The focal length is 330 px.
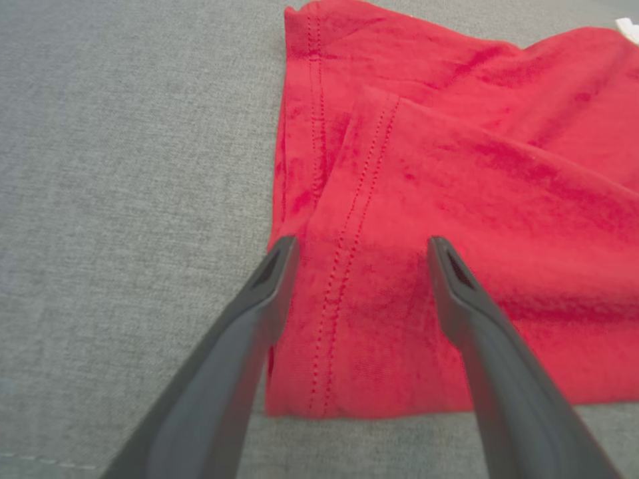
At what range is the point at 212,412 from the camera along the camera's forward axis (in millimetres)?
62

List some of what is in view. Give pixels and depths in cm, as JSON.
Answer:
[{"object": "stitched red hem", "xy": [353, 233], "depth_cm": 11.1}]

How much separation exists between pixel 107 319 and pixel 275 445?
0.067 meters

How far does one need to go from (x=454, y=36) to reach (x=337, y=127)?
99 millimetres

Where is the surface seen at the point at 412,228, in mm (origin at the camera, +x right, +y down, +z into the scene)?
(35, -4, 117)

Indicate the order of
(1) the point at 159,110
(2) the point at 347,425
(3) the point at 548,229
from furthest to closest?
(1) the point at 159,110, (3) the point at 548,229, (2) the point at 347,425

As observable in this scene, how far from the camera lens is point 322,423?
0.102m

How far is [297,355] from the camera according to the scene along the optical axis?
101 millimetres

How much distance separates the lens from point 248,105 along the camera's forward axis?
0.154 metres

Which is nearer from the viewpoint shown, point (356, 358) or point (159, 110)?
point (356, 358)

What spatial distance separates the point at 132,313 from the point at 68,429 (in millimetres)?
37

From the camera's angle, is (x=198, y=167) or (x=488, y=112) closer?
(x=198, y=167)

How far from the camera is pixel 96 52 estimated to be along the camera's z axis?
0.171 m

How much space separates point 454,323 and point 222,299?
0.076m

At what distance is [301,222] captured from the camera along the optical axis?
0.120m

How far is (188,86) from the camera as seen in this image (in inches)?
6.24

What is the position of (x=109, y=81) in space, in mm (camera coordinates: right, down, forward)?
(-100, -76, 159)

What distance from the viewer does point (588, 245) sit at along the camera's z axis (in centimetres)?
12.3
